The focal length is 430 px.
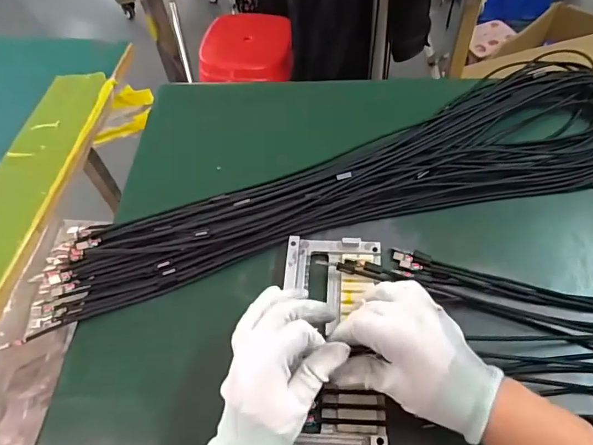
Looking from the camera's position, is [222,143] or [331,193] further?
[222,143]

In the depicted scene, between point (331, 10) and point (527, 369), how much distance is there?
2.398 ft

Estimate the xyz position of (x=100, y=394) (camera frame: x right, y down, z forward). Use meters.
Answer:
(-0.174, 0.153, 0.409)

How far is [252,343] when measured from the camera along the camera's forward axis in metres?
0.363

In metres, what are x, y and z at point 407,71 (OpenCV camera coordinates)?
(0.386, -0.521, 1.451)

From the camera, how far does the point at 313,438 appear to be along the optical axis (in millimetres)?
376

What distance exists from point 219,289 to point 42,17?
2622mm

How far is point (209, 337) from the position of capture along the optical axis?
0.433m

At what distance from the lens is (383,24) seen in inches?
34.17

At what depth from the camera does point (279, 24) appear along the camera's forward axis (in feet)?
4.134

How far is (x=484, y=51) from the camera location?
4.939 feet

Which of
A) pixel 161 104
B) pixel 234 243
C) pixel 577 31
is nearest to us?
pixel 234 243

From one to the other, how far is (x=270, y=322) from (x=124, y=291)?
187 mm

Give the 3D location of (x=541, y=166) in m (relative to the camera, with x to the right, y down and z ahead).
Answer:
(0.302, -0.069, 0.511)

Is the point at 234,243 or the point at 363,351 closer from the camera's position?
the point at 363,351

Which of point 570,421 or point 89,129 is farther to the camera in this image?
point 89,129

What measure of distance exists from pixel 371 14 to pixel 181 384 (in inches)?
30.09

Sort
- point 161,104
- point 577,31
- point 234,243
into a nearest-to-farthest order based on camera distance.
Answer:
point 234,243 < point 161,104 < point 577,31

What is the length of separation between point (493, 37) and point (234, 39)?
99.2cm

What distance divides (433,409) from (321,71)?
819 mm

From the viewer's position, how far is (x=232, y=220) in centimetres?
49.0

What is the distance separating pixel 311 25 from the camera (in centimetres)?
92.2

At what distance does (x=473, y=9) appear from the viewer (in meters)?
0.980
